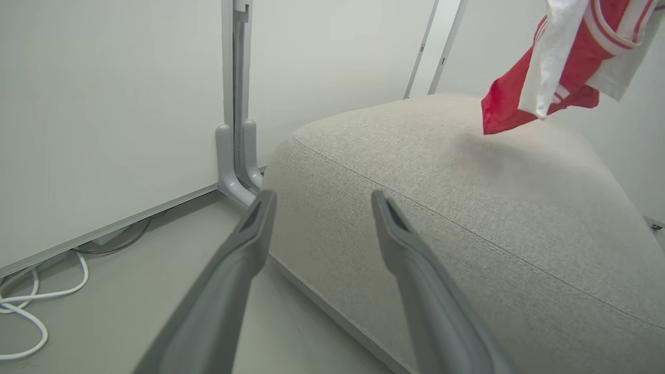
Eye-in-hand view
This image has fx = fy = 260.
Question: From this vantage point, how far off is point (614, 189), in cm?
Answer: 37.7 cm

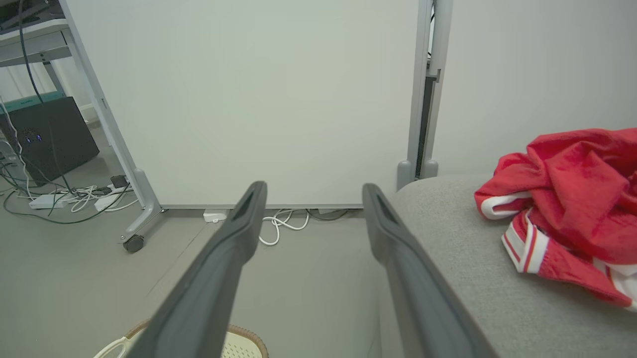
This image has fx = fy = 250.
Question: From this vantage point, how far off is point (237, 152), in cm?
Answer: 81.2 cm

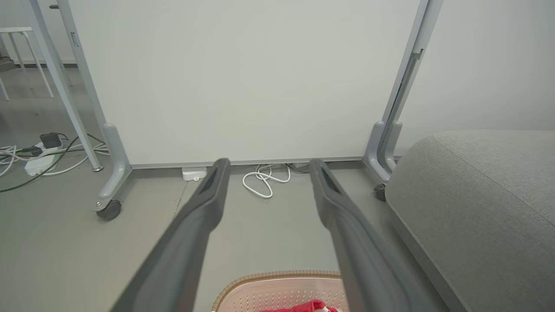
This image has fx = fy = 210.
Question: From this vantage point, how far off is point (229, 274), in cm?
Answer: 53.6 cm

